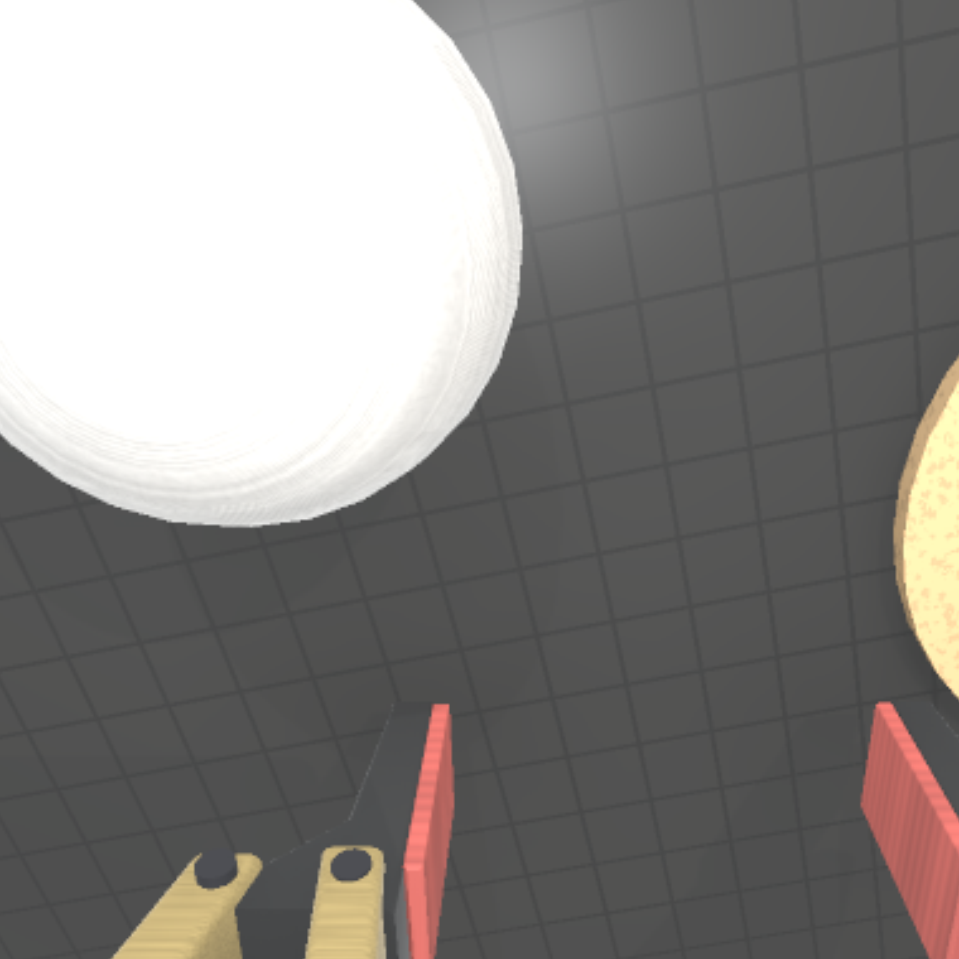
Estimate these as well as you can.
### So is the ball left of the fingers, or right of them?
Left.

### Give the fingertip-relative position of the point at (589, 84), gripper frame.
Left by 1.2 centimeters / up by 9.2 centimeters / forward by 0.8 centimeters.

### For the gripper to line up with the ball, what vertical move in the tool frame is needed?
Up by 8.3 centimeters.

